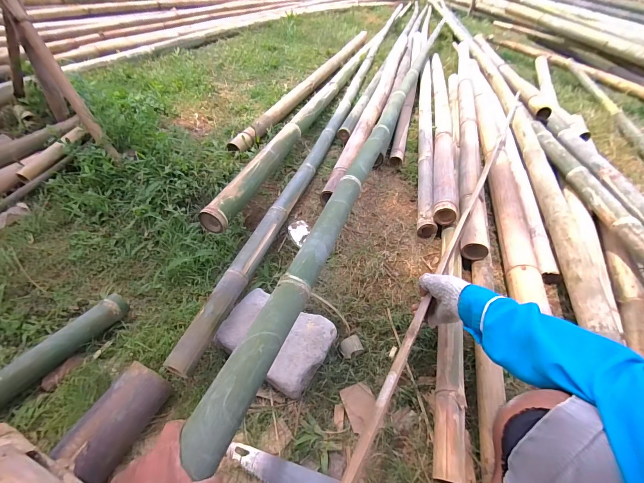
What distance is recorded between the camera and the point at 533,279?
0.78 meters

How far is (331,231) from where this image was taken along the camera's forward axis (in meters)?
0.66

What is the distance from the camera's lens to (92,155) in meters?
1.11

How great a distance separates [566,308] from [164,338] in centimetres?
105.1

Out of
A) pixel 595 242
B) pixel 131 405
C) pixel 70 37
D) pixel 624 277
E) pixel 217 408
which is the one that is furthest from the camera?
pixel 70 37

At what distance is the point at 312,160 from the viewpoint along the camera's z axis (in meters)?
1.16

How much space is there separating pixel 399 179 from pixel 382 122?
0.729 feet

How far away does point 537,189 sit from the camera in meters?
1.10

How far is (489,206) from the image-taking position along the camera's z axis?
3.546 ft

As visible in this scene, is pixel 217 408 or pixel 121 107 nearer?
pixel 217 408

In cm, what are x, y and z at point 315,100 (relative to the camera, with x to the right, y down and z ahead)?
(-3.4, -69.5, 149.8)

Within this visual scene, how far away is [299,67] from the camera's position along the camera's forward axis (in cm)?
198.2

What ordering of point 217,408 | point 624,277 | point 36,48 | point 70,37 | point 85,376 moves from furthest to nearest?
point 70,37
point 36,48
point 624,277
point 85,376
point 217,408

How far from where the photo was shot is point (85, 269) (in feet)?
2.96

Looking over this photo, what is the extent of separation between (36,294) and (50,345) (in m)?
0.24

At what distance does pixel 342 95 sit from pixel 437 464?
1.68 metres

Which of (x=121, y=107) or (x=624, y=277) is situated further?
(x=121, y=107)

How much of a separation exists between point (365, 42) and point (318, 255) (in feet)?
8.33

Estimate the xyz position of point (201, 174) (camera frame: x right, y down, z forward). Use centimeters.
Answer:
(-44.1, -24.5, 111.4)

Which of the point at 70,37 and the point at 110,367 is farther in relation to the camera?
the point at 70,37

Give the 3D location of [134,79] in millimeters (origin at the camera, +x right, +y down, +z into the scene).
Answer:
(-1020, -877, 1653)

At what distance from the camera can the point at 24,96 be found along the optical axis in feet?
4.36

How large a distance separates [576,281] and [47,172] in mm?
1723
